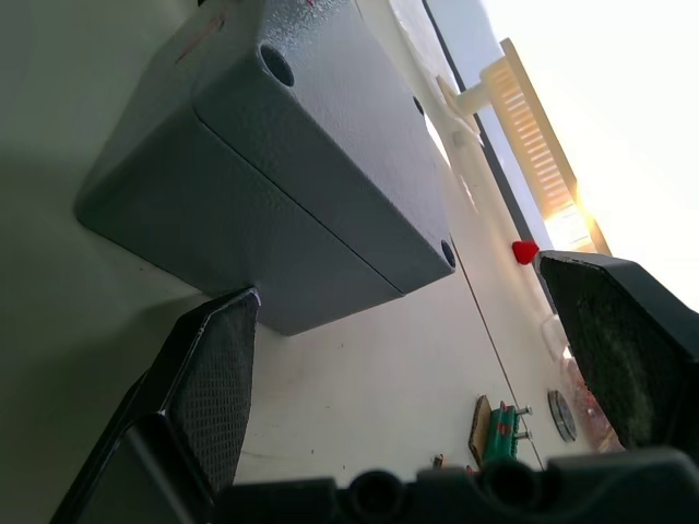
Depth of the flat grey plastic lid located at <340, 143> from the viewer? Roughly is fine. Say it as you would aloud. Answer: three inches
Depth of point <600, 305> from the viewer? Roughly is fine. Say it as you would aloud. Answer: three inches
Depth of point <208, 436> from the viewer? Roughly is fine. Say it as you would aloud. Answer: three inches
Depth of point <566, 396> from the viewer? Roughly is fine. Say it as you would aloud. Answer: sixteen inches
